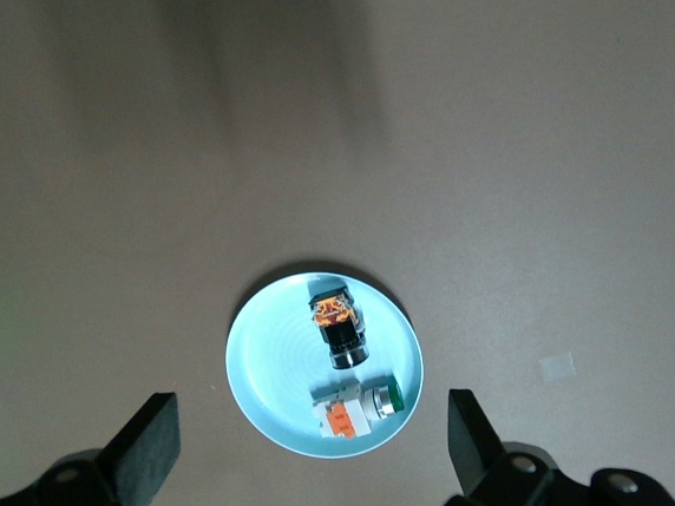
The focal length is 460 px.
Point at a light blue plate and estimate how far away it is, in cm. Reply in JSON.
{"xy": [279, 369], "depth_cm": 44.1}
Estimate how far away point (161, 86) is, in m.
0.406
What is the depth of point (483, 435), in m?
0.118
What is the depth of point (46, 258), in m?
0.453
